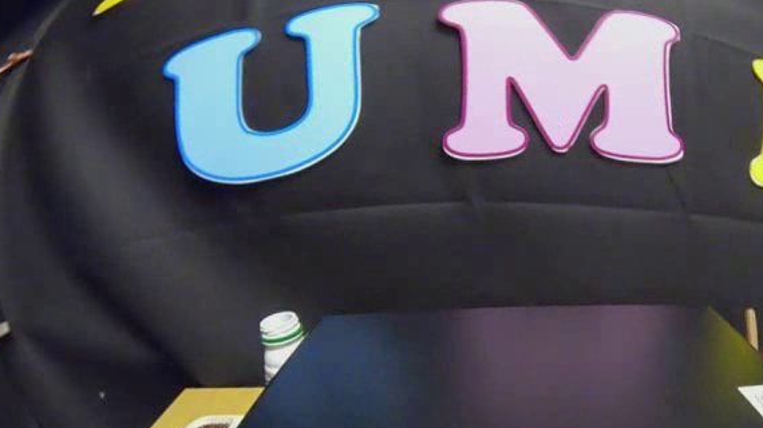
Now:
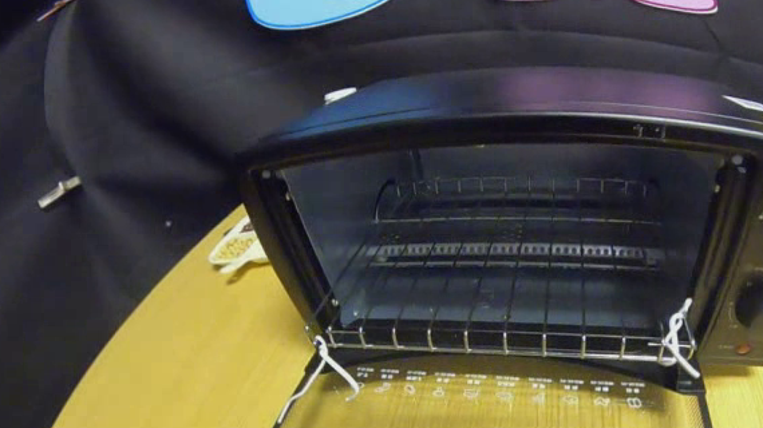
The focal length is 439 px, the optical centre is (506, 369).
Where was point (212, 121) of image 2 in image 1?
[145, 290]
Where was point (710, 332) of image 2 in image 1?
out of view
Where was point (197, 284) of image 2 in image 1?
out of view
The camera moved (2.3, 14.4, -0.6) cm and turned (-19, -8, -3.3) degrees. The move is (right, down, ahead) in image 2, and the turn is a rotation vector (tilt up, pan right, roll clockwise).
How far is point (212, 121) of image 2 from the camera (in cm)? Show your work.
Match in image 1: (145, 290)
Lens distortion: too large to triangulate
Estimated depth ≈ 48.5 cm
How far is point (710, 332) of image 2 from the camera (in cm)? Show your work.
Match in image 1: out of view, so can't triangulate
Estimated depth ≈ 25.7 cm
